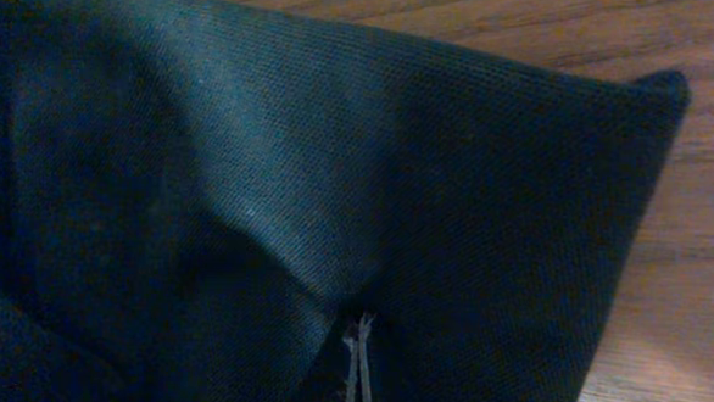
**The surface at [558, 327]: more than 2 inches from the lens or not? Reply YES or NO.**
YES

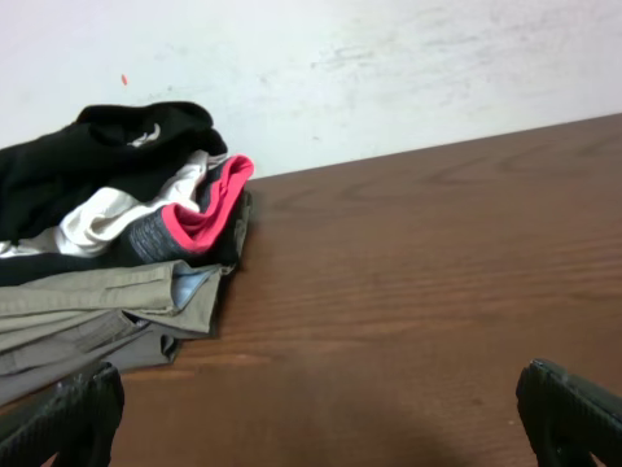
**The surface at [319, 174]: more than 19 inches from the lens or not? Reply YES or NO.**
YES

